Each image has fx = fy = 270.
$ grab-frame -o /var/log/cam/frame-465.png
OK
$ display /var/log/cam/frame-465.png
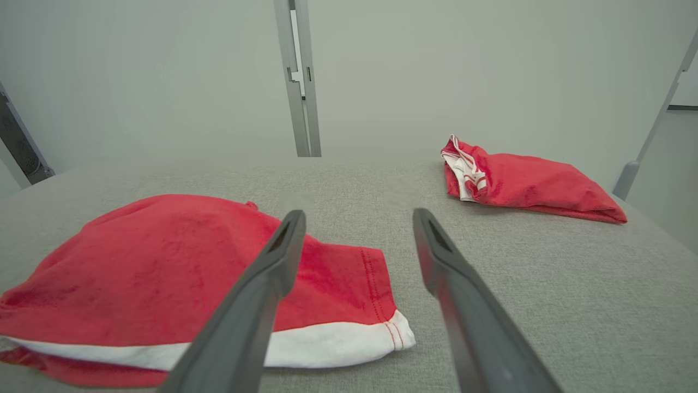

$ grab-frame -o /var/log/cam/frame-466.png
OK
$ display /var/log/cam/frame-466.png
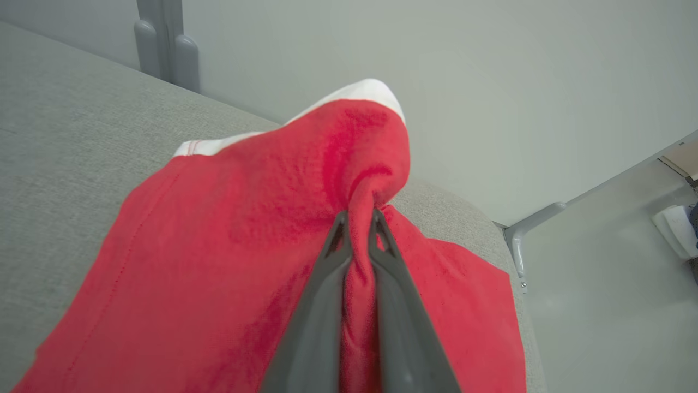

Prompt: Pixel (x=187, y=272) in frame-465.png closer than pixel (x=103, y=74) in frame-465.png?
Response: Yes.

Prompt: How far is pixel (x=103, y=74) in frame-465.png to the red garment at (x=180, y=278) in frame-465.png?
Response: Roughly 92.5 centimetres.

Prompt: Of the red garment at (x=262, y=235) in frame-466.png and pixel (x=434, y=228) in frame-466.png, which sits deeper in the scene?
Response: Pixel (x=434, y=228) in frame-466.png.

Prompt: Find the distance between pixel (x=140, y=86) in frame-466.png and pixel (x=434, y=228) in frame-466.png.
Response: Roughly 32.5 centimetres.

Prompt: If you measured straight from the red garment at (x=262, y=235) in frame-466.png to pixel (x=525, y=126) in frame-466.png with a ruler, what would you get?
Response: Roughly 60.2 centimetres.

